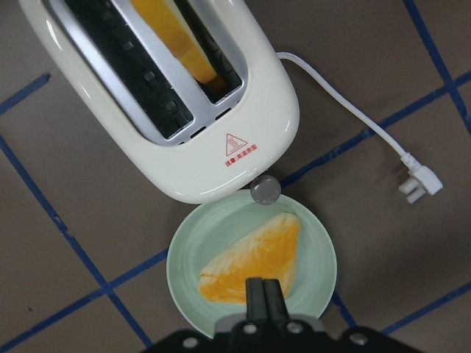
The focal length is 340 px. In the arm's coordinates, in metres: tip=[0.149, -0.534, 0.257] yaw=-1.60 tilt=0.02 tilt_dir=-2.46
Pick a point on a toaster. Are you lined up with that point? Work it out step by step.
Toaster: pixel (261, 103)
Where the gripper would land: (247, 203)
Gap right in the image: about 0.007 m
Gap up in the image: about 0.099 m
Image right, in the arm's axes = (cos(yaw), sin(yaw)) = (cos(-1.60), sin(-1.60)) = (-0.029, -1.000)
Image up, in the arm's axes = (-sin(yaw), cos(yaw)) = (1.000, -0.029)
Move = gap right * image right + gap up * image up = 0.007 * (-0.029, -1.000) + 0.099 * (1.000, -0.029) = (0.099, -0.010) m
Target = tip + move = (0.149, -0.534) + (0.099, -0.010) = (0.248, -0.544) m
Distance to move = sqrt(0.099^2 + (-0.010)^2) = 0.100 m
Lined up (within 0.02 m)? 0.100 >= 0.02, so no
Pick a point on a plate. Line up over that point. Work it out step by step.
Plate: pixel (185, 254)
Where the gripper would land: (247, 203)
Gap right in the image: about -0.075 m
Gap up in the image: about -0.060 m
Image right, in the arm's axes = (cos(yaw), sin(yaw)) = (cos(-1.60), sin(-1.60)) = (-0.029, -1.000)
Image up, in the arm's axes = (-sin(yaw), cos(yaw)) = (1.000, -0.029)
Move = gap right * image right + gap up * image up = -0.075 * (-0.029, -1.000) + (-0.060) * (1.000, -0.029) = (-0.058, 0.077) m
Target = tip + move = (0.149, -0.534) + (-0.058, 0.077) = (0.091, -0.457) m
Distance to move = sqrt((-0.058)^2 + 0.077^2) = 0.096 m
Lined up before the move (within 0.02 m)? 0.096 >= 0.02, so no
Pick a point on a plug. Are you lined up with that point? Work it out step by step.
Plug: pixel (419, 187)
Where the gripper would land: (247, 203)
Gap right in the image: about 0.195 m
Gap up in the image: about 0.015 m
Image right, in the arm's axes = (cos(yaw), sin(yaw)) = (cos(-1.60), sin(-1.60)) = (-0.029, -1.000)
Image up, in the arm's axes = (-sin(yaw), cos(yaw)) = (1.000, -0.029)
Move = gap right * image right + gap up * image up = 0.195 * (-0.029, -1.000) + 0.015 * (1.000, -0.029) = (0.009, -0.195) m
Target = tip + move = (0.149, -0.534) + (0.009, -0.195) = (0.158, -0.729) m
Distance to move = sqrt(0.009^2 + (-0.195)^2) = 0.195 m
Lined up (within 0.02 m)? 0.195 >= 0.02, so no
